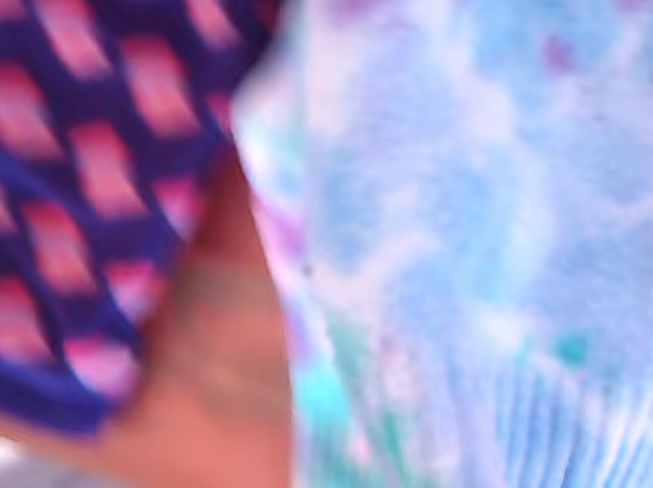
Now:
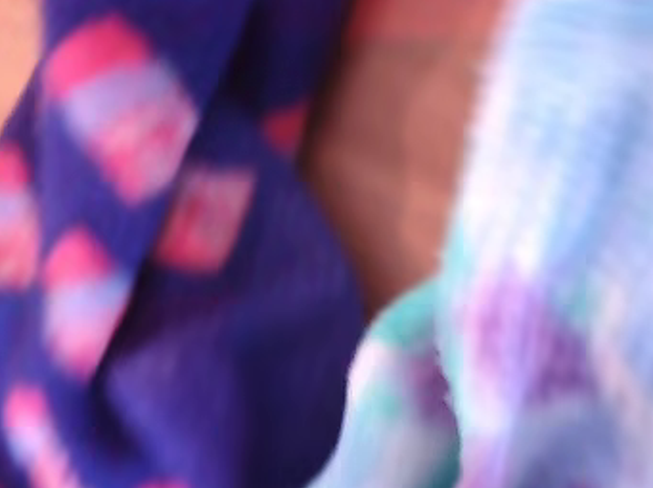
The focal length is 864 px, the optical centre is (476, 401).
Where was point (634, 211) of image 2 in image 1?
out of view
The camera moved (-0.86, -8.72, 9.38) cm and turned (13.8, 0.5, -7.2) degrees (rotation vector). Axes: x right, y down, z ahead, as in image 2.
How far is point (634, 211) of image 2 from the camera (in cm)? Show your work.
Same point in image 1: out of view, so can't triangulate
Depth by eye ≈ 11.9 cm
